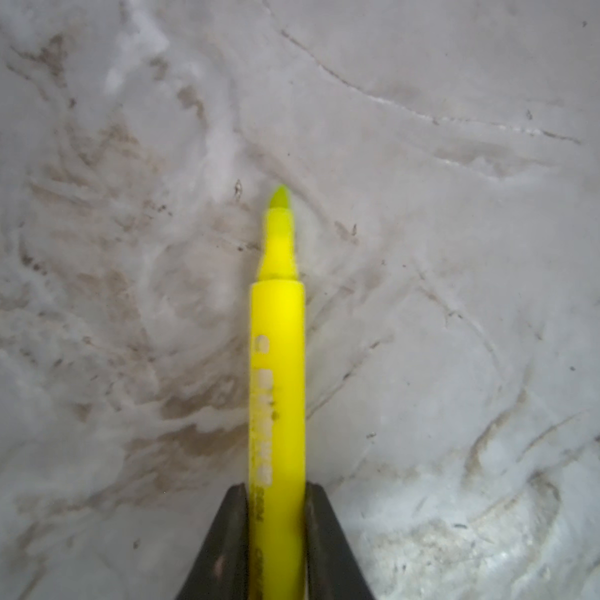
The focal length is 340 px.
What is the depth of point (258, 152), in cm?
10.5
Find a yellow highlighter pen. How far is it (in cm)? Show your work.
Location: (277, 294)
Opposite edges: (249, 393), (304, 393)
Apparent span = 304 − 249 = 55 px
Real span ≈ 1.4 cm
Depth = focal length × real span / apparent span = 340 × 1.4 / 55 = 8.7 cm
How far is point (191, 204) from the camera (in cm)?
10.4
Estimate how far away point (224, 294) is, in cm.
10.2
